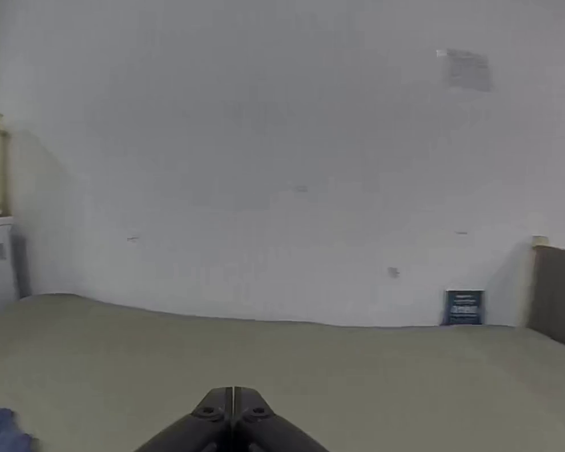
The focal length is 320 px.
Prompt: From the camera's point of view, which is nearer: point (395, 246) or point (153, 375)?
Response: That would be point (153, 375).

Prompt: camera to point (206, 1) distance pls
(Unit: mm) Roughly is fine.
Response: Roughly 1097 millimeters.

Prompt: Point (79, 0): less than 860 millimeters from camera?
Response: Nope.

Prompt: Quick one: depth of point (419, 51)? (Unit: mm) Roughly is fine.
Response: It's roughly 1072 millimeters from the lens.

Prompt: Less than 1300 millimeters between the lens and point (118, 310)?
Response: Yep.

Prompt: I want to know how far point (419, 51) is from point (206, 1). (Unit: mm) Roughly is fine.
Response: Best guess: 848 millimeters.

